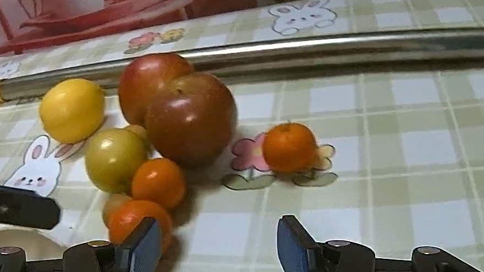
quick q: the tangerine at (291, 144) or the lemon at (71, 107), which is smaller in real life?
The tangerine.
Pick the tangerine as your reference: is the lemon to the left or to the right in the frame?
Left.
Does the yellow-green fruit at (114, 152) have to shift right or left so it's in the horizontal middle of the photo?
Right.
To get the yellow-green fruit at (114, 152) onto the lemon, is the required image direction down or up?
Up.
